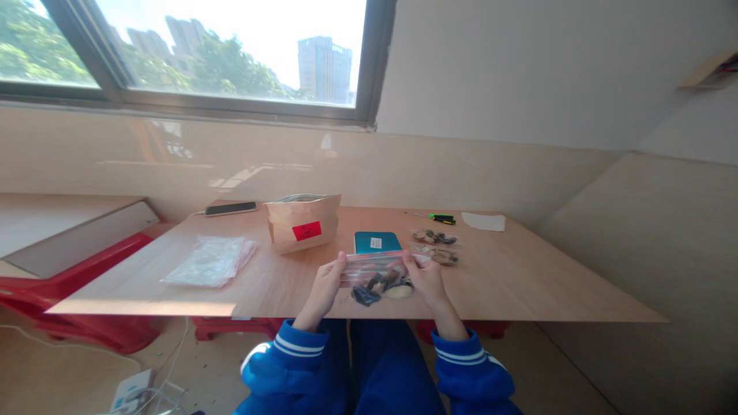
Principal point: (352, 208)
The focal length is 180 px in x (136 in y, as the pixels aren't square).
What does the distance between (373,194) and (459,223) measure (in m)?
0.37

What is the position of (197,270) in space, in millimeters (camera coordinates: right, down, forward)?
(-343, 182, 408)

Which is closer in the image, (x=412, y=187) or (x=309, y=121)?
(x=309, y=121)

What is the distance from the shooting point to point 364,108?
552 mm

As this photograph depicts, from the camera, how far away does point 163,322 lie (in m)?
0.72

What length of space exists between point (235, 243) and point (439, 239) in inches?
23.52

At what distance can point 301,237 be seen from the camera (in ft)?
1.51

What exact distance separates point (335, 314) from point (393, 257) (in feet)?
0.64

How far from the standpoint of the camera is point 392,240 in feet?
1.79

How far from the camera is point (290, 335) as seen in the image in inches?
9.70

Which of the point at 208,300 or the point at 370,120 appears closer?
the point at 208,300

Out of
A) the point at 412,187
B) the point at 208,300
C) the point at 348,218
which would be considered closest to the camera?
the point at 208,300

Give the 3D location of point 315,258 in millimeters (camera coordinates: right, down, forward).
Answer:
(-100, 183, 504)

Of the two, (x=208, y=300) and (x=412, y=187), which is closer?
(x=208, y=300)

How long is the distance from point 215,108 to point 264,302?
2.376 feet

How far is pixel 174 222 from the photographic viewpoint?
79.1 cm

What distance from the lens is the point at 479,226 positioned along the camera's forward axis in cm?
68.4

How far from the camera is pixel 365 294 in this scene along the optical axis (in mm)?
297

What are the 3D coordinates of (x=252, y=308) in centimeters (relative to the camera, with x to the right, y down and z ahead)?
(-19.4, 25.8, 35.6)

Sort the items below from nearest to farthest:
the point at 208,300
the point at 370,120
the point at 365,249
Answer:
the point at 208,300 < the point at 365,249 < the point at 370,120

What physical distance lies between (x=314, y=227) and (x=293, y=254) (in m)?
0.14

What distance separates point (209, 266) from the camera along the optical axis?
425mm

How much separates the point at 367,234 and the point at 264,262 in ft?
0.98
